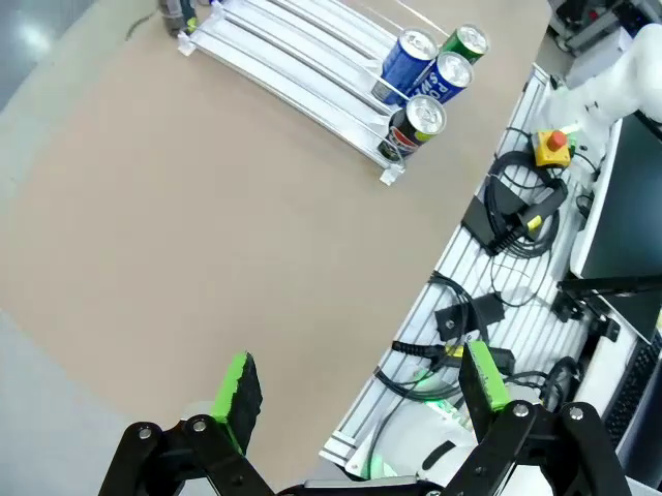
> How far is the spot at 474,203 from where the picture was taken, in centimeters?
About 71.0 centimeters.
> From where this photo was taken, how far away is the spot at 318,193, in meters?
Maybe 0.511 meters.
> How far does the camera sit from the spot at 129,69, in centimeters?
Close to 46.5 centimeters.
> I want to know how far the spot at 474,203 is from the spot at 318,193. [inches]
Best guess: 14.3 inches.
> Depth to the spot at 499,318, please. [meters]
It's about 0.696 meters away.
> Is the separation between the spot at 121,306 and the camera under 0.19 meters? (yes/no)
no
